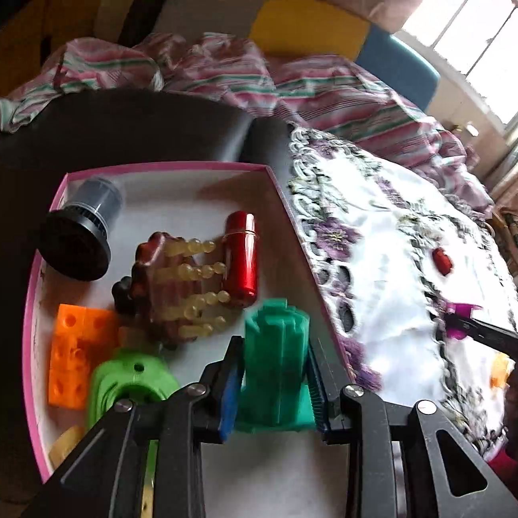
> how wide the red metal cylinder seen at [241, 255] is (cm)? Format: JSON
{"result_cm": 2.2}
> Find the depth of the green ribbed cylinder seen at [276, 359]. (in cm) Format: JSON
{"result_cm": 9.7}
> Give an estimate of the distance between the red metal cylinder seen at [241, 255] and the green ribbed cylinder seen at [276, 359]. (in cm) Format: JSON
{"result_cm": 8.3}
